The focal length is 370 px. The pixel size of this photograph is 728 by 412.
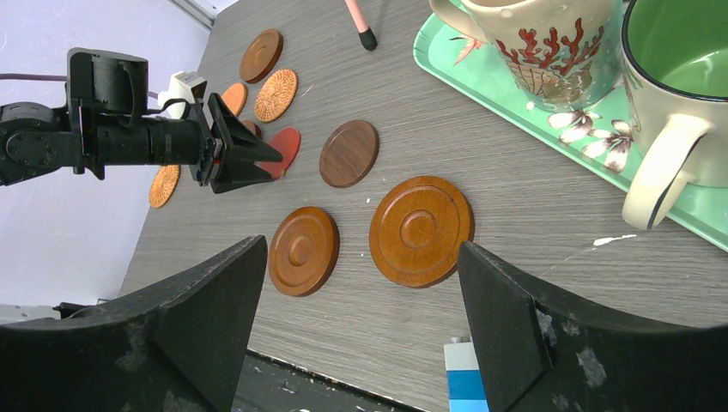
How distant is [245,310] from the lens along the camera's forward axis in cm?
12.6

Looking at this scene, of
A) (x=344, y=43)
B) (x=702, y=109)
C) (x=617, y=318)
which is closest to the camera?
(x=617, y=318)

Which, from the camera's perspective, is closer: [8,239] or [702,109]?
[702,109]

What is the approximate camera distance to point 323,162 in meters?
0.477

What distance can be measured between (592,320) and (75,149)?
1.489ft

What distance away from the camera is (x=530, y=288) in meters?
0.093

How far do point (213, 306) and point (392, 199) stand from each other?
0.296 metres

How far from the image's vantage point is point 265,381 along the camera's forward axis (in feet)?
1.384

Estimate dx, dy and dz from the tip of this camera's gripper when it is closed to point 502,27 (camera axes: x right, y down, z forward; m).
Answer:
(0.089, -0.129, 0.082)

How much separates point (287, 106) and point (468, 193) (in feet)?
1.133

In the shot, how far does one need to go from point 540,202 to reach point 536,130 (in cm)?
6.5

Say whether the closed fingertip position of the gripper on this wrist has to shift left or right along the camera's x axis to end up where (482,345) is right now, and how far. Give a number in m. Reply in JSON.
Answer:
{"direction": "right", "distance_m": 0.040}

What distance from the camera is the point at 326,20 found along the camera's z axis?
59.6 cm

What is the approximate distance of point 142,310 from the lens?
7.6cm

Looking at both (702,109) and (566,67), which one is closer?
(702,109)

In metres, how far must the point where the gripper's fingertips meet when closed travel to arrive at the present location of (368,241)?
0.252

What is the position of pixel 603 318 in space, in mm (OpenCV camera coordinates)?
(46, 22, 71)

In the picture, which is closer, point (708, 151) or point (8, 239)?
point (708, 151)

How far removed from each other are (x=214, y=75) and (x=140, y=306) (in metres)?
0.827

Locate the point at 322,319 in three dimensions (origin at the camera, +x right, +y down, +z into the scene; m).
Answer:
(-0.048, 0.122, 0.404)

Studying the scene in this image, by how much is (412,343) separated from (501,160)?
0.185 metres

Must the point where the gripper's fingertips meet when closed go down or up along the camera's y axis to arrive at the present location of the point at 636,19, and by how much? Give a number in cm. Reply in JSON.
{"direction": "up", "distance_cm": 12.0}

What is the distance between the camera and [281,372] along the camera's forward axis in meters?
0.413

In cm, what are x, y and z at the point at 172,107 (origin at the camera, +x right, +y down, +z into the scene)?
(-25.9, -13.3, 49.1)

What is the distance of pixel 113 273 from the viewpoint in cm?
79.8

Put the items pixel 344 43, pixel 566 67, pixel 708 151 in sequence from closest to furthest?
pixel 708 151 → pixel 566 67 → pixel 344 43

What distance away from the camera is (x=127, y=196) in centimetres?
81.9
